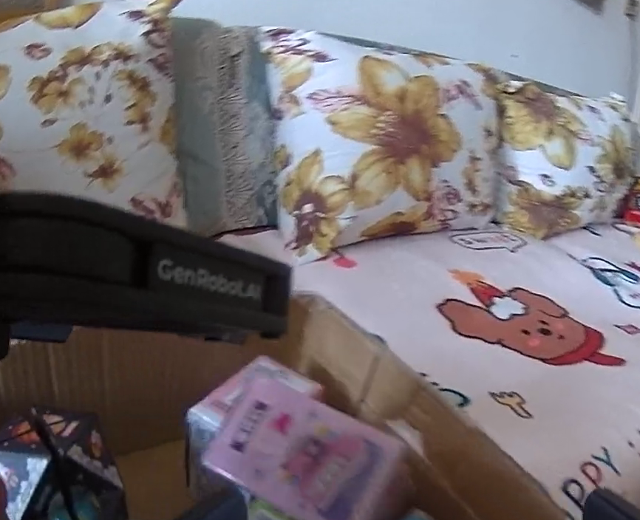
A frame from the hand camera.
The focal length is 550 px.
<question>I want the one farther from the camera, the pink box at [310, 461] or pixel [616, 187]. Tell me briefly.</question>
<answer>Farther: pixel [616, 187]</answer>
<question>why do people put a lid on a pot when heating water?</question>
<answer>the lid traps heat and steam, so the water heats up faster.</answer>
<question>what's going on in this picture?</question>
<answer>a black gripper arm is held over an open cardboard box with small colorful boxes inside, next to a seat or bed with cushions and a cartoon-print cover.</answer>
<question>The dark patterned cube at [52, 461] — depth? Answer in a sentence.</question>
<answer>It's roughly 0.188 metres from the lens.</answer>
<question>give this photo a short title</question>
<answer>robot gripper over an open box</answer>
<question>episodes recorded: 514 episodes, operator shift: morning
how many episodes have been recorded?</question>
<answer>514 episodes have been recorded.</answer>
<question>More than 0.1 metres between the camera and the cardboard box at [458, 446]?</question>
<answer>yes</answer>
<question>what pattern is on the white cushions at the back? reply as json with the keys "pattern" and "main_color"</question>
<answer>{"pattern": "floral", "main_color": "yellow"}</answer>
